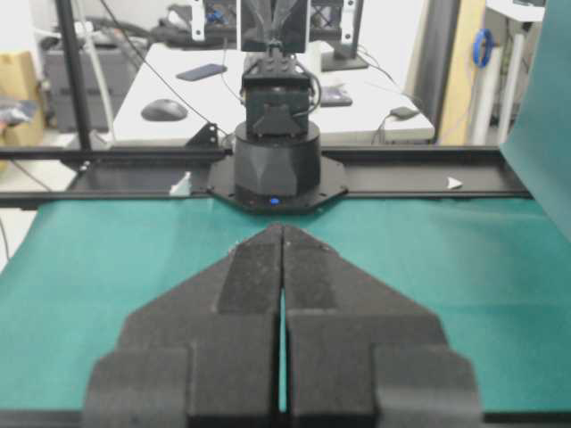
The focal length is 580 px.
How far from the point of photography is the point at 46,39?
3.21m

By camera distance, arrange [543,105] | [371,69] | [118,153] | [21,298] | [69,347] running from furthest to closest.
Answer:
1. [371,69]
2. [118,153]
3. [543,105]
4. [21,298]
5. [69,347]

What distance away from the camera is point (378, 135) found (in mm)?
1113

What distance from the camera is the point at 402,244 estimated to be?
719mm

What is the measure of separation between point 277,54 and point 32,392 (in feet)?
1.57

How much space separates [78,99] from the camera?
0.94 m

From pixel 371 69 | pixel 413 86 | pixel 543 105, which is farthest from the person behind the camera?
pixel 413 86

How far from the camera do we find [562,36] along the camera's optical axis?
737 mm

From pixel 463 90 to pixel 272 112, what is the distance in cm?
157.6

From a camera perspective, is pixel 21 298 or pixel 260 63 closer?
pixel 21 298

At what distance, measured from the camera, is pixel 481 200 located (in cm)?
82.4

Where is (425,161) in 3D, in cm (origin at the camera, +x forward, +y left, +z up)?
(94.6, -23.3, 9.9)

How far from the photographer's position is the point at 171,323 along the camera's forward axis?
8.9cm

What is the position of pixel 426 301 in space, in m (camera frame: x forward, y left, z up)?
(0.618, -0.154, -0.085)

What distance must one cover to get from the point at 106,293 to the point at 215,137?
431 millimetres

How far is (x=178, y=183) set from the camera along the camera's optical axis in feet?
2.85

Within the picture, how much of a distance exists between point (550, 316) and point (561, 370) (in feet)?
0.27

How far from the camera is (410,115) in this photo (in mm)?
1157

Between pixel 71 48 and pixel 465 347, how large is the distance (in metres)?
0.73

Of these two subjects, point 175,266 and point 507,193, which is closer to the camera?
point 175,266

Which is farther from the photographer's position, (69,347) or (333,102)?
(333,102)

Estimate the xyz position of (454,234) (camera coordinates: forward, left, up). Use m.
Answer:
(0.739, -0.220, -0.016)

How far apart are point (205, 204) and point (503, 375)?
17.66 inches
